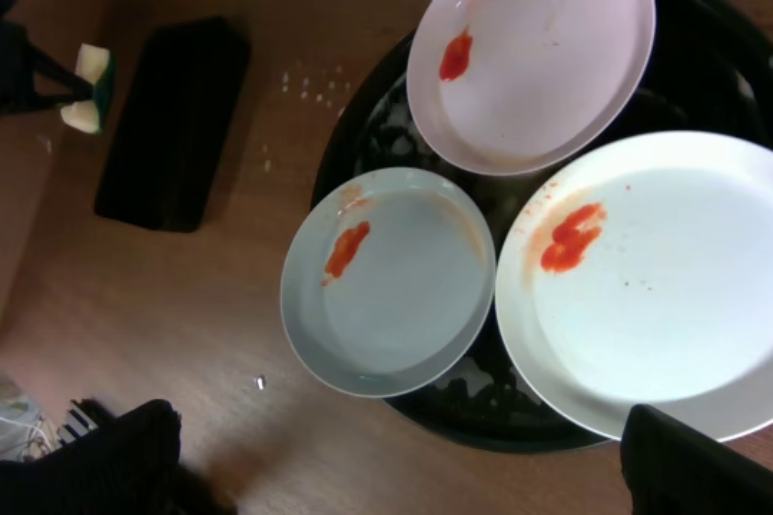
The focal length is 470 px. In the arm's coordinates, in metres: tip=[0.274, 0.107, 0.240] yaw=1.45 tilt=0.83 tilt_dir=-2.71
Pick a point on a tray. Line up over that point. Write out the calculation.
Tray: pixel (719, 86)
Going straight down, the gripper lands at: (584, 394)
Gap right in the picture ≈ 0.097 m
Gap up in the picture ≈ 0.192 m
Picture right, in the arm's axes = (cos(yaw), sin(yaw)) = (cos(1.45), sin(1.45)) = (0.121, 0.993)
Picture up, in the arm's axes = (-sin(yaw), cos(yaw)) = (-0.993, 0.121)
Move = gap right × picture right + gap up × picture up = 0.097 × (0.121, 0.993) + 0.192 × (-0.993, 0.121) = (-0.179, 0.120) m
Target = tip + move = (0.274, 0.107) + (-0.179, 0.120) = (0.095, 0.227) m
Distance to move = √((-0.179)² + 0.120²) = 0.216 m
Lined up to begin with (within 0.02 m)? 0.216 ≥ 0.02, so no
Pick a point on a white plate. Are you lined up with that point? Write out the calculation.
White plate: pixel (384, 322)
Going straight down, the gripper lands at: (584, 394)
Gap right in the picture ≈ -0.152 m
Gap up in the picture ≈ 0.053 m
Picture right, in the arm's axes = (cos(yaw), sin(yaw)) = (cos(1.45), sin(1.45)) = (0.121, 0.993)
Picture up, in the arm's axes = (-sin(yaw), cos(yaw)) = (-0.993, 0.121)
Move = gap right × picture right + gap up × picture up = -0.152 × (0.121, 0.993) + 0.053 × (-0.993, 0.121) = (-0.071, -0.145) m
Target = tip + move = (0.274, 0.107) + (-0.071, -0.145) = (0.203, -0.038) m
Distance to move = √((-0.071)² + (-0.145)²) = 0.161 m
Lined up (within 0.02 m)? 0.161 ≥ 0.02, so no
